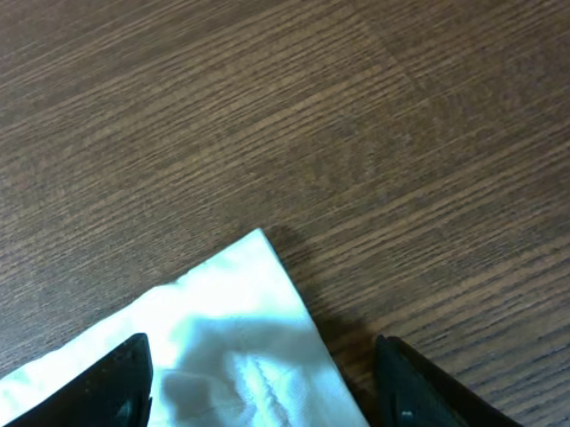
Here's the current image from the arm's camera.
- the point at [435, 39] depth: 0.13 m.
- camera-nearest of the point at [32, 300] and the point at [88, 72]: The point at [32, 300].
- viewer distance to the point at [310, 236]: 0.12 m.
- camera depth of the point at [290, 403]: 0.10 m.
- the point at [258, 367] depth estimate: 0.10 m.
